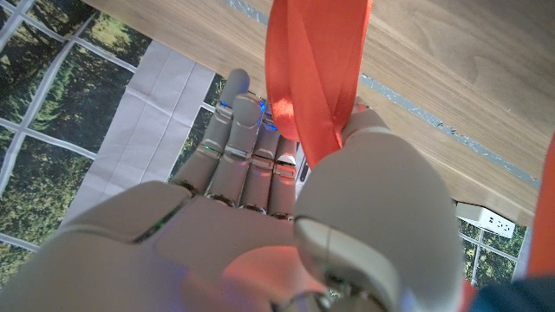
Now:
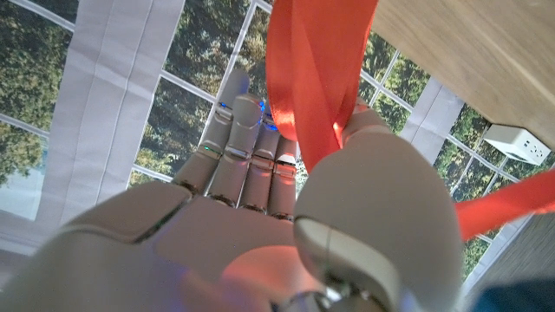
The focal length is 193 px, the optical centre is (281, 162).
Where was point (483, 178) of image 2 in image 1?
[468, 253]
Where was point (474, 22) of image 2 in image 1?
[410, 143]
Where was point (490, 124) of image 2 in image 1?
[456, 202]
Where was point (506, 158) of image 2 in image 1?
[482, 231]
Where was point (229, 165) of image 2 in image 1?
moved
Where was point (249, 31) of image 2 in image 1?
hidden
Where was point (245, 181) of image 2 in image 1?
moved
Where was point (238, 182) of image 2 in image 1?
moved
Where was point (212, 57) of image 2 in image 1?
hidden
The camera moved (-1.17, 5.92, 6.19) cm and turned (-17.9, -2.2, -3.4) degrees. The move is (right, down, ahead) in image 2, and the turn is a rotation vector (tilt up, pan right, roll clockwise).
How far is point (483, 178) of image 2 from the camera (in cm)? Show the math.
In image 1: (468, 253)
Lens distortion: small, but non-square pixels can throw off triangulation
Depth by eye ≈ 61.8 cm
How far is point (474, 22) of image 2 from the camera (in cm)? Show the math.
In image 1: (410, 143)
Lens distortion: small, but non-square pixels can throw off triangulation
Depth by eye ≈ 29.0 cm
